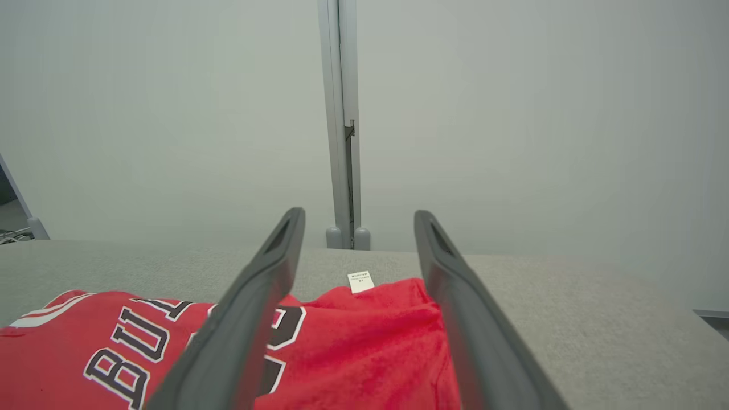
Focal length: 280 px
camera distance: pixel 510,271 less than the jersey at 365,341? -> no
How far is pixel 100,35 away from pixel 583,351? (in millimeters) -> 955
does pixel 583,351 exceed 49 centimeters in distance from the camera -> no
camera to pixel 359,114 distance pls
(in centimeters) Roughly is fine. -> 57
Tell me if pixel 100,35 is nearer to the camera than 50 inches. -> yes
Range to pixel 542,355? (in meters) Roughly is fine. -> 0.23
